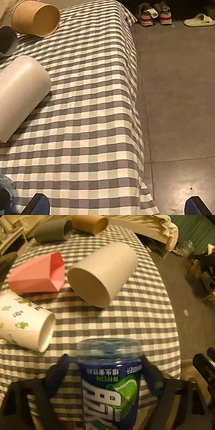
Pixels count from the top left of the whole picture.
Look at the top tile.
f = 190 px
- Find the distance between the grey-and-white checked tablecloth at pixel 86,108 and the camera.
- That's 23.5 cm.
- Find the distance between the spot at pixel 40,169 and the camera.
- That's 19.8 cm.
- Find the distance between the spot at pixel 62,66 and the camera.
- That's 30.0 cm.
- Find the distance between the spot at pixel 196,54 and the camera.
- That's 100.0 cm.
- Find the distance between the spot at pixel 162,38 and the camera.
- That's 114.2 cm.
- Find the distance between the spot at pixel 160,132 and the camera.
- That's 75.3 cm.
